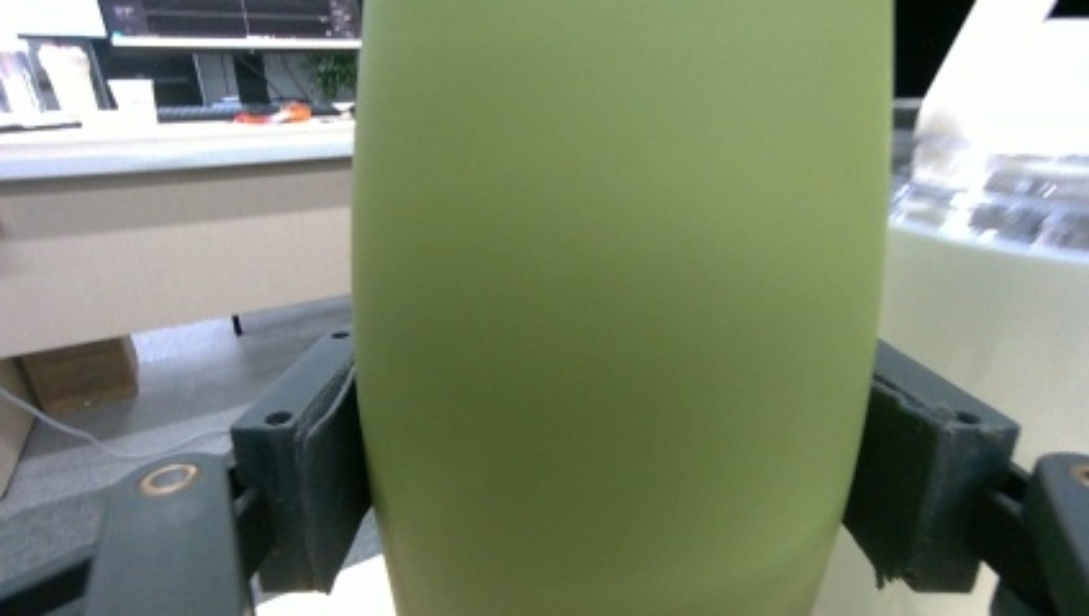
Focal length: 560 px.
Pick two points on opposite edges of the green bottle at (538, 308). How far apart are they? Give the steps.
Actual size ≈ 6.0 cm
Endpoints: (355, 308), (877, 308)
Size in pixels = 877 - 355 = 522 px
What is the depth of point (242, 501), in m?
0.065
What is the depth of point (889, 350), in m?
0.086
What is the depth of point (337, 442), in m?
0.075
